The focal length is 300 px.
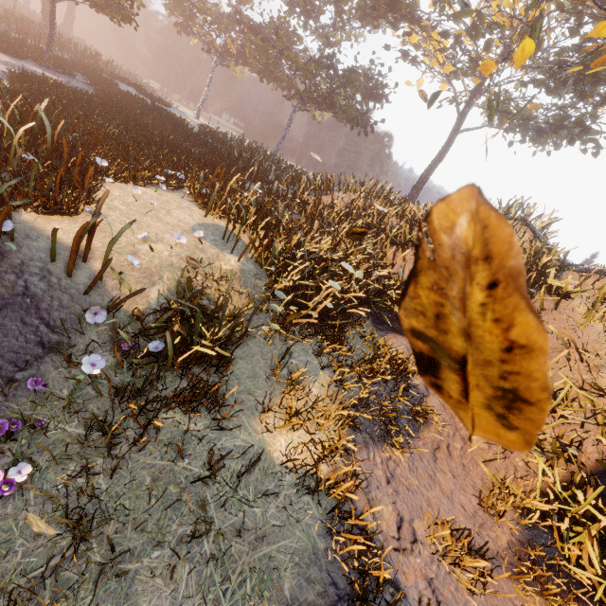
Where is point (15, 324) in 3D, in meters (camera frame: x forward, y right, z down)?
(3.59, -3.40, 0.25)

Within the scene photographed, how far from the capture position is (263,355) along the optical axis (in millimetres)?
5855

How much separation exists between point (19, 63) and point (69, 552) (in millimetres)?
20621

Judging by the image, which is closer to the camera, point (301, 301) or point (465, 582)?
point (465, 582)

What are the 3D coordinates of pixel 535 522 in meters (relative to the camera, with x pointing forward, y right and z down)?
(5.35, 4.10, 3.87)

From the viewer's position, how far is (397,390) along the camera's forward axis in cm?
682

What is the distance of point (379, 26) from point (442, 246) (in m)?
33.1

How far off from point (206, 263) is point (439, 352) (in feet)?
21.6

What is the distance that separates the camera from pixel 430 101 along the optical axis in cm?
370

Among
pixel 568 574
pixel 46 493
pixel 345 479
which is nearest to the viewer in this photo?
pixel 46 493

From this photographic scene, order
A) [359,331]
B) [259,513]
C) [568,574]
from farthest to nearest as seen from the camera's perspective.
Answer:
[359,331] > [568,574] > [259,513]

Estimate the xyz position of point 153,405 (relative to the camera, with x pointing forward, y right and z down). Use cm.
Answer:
(399, -197, 135)

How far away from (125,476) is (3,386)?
171 cm

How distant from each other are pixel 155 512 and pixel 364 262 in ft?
26.9

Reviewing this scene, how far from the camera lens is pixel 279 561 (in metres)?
3.20

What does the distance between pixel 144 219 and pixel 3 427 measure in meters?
4.80

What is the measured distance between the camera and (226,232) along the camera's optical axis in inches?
321

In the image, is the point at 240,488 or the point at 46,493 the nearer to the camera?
the point at 46,493

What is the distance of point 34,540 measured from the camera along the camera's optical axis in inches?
107

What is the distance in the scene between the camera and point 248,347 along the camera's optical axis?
5824mm

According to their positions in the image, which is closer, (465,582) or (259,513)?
(259,513)

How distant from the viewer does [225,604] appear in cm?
286

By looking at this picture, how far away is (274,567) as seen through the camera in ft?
10.2
